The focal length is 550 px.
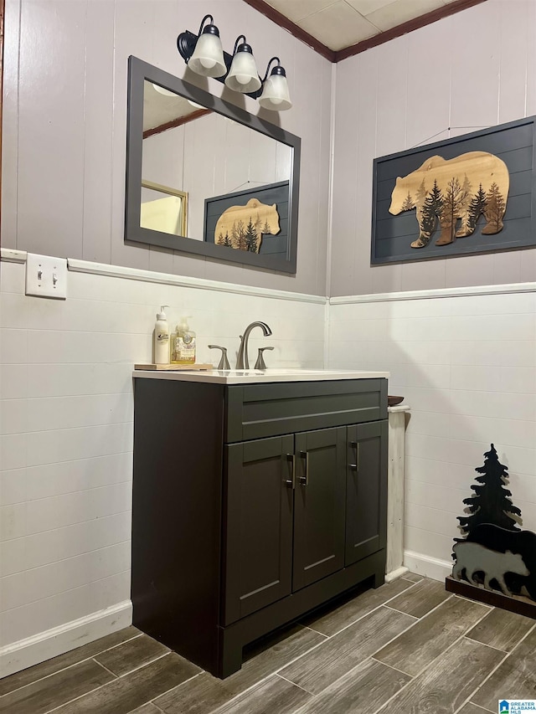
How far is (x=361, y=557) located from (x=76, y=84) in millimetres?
2037

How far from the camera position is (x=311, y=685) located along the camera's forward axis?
162 cm

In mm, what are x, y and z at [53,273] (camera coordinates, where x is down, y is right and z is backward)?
(-267, -686, -1745)

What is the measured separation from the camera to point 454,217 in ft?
8.04

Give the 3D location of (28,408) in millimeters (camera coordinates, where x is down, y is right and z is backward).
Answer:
(160, -748, -1710)

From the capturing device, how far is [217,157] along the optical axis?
2.30m

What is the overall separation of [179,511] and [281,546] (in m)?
0.36

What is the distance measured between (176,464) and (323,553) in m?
0.66

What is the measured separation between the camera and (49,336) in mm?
1752

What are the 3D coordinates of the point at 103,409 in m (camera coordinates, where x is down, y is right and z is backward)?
(0.18, -0.57, -1.90)

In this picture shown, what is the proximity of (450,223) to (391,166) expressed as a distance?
46cm

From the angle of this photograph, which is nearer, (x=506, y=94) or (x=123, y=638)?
(x=123, y=638)

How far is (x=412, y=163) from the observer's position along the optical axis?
260 centimetres

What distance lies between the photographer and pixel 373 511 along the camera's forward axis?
7.49ft

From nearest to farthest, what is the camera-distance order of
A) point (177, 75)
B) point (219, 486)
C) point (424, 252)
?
point (219, 486)
point (177, 75)
point (424, 252)

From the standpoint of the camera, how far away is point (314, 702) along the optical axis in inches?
60.7

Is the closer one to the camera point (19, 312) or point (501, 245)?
point (19, 312)

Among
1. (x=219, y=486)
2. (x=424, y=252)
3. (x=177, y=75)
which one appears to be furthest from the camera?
(x=424, y=252)

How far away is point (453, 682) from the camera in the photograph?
164cm

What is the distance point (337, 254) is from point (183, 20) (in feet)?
4.25

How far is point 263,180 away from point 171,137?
55 cm

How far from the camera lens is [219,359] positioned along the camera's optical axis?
2303 millimetres

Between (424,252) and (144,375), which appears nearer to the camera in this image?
(144,375)
